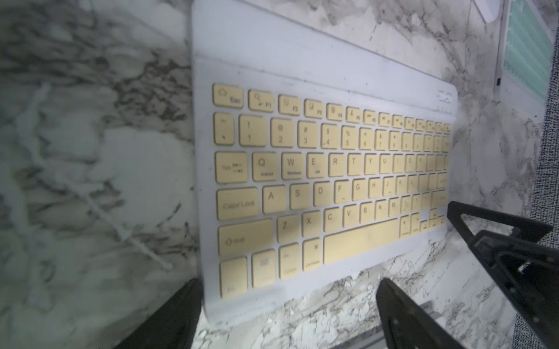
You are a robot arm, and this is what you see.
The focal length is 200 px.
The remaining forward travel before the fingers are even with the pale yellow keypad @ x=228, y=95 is 3.6 cm.
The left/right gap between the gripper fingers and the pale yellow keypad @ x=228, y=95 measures 2.7 cm to the left.
